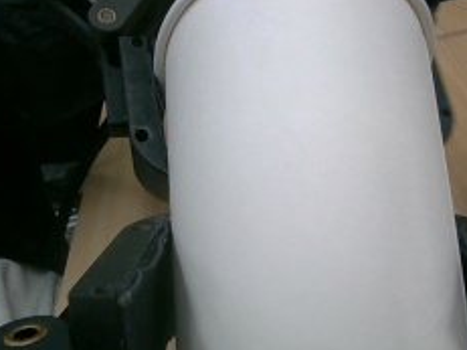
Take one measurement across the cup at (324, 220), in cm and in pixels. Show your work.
Real span ≈ 5.4 cm
Edge pixels: (172, 231), (452, 211)
Apparent span = √((452 - 172)² + (231 - 211)²) = 281 px
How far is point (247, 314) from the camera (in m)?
0.072
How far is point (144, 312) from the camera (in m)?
0.073
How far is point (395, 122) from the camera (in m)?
0.080
